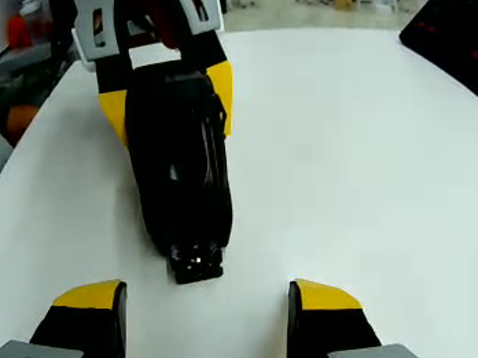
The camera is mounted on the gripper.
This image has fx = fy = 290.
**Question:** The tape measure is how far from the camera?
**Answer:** 0.129 metres

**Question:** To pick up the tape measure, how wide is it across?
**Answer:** 0.045 metres

